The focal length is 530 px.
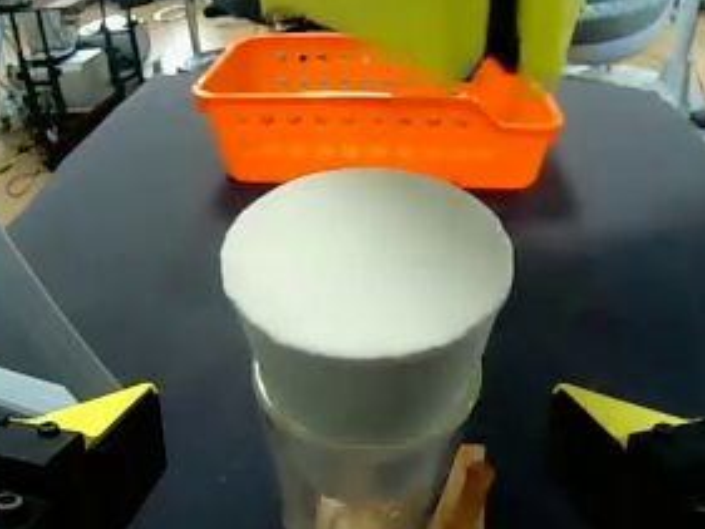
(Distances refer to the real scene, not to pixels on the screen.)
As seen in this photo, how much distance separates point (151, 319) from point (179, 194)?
146 mm

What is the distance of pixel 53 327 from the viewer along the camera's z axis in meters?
0.21

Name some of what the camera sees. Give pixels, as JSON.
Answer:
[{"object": "pale stopper", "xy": [365, 287]}]

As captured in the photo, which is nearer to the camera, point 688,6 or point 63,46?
point 688,6

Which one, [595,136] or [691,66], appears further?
[691,66]

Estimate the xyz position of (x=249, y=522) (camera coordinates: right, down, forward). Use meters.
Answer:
(-0.049, 0.126, 0.232)

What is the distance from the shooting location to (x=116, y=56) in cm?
230.0

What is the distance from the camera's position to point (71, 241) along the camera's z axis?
39.4 cm

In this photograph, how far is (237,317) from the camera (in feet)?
1.10

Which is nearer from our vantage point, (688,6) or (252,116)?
(252,116)

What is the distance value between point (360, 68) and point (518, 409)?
1.179ft

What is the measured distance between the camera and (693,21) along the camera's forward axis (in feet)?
5.88

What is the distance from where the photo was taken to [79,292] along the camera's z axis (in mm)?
350

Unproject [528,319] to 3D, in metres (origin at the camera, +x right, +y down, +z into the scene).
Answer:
(0.111, 0.037, 0.325)

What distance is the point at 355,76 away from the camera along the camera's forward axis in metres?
0.50

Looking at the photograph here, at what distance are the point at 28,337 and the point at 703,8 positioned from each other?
19.149 ft

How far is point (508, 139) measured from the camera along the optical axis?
1.267ft

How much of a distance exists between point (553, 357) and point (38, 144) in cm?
254.1
